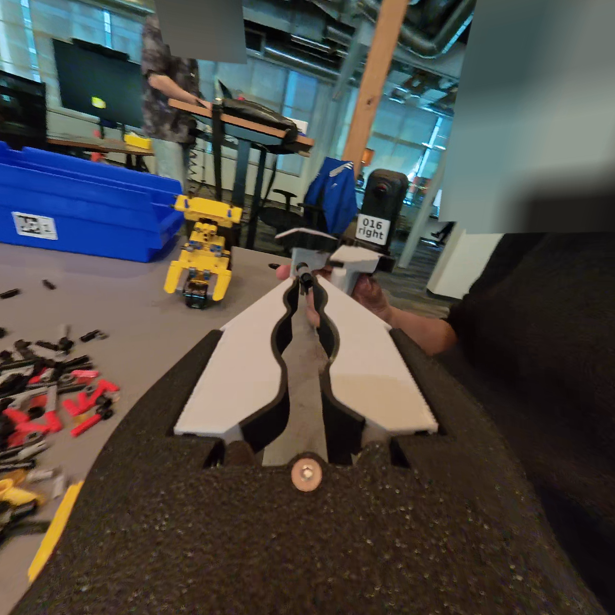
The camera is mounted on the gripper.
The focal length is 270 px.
Can you tell if the grey table @ <128, 307> is closer to the camera than point <119, 265>?
(A) Yes
(B) No

A

Is the yellow brick vehicle @ <201, 259> more in the foreground than point <421, 266>?
(A) Yes
(B) No

A

Give the 3D distance separating the yellow brick vehicle @ <201, 259> and the blue bin @ <76, 207>.
(A) 5.7 cm
(B) 10.1 cm
(C) 17.8 cm
(D) 31.3 cm

C

How far off is the blue bin @ <76, 207> from whoever took this picture?
(A) 34.2 cm
(B) 19.2 cm

A

I need to know: is point <282, 414> nearer the camera than point <74, 96> is?
(A) No
(B) Yes

B

